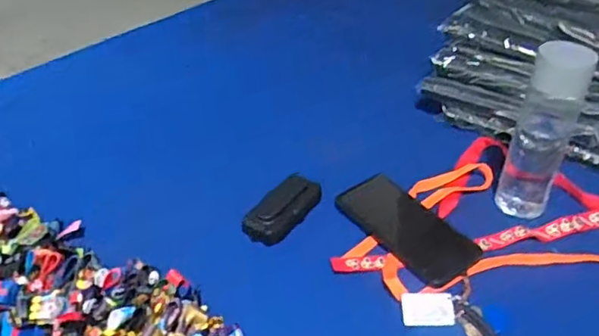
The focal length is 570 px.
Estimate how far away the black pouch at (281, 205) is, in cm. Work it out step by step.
Edge pixels: (252, 241), (312, 180)
True size across the view ≈ 10.0 cm
Apparent size = √((312 − 252)² + (241 − 180)²) = 86 px
Distance = focal length × true size ÷ apparent size = 570 × 10.0 ÷ 86 = 66.3 cm
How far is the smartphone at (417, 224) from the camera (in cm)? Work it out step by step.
Edge pixels: (355, 185), (461, 275)
True size across the view ≈ 15.7 cm
Apparent size = √((461 − 355)² + (275 − 185)²) = 139 px
Distance = focal length × true size ÷ apparent size = 570 × 15.7 ÷ 139 = 64.4 cm
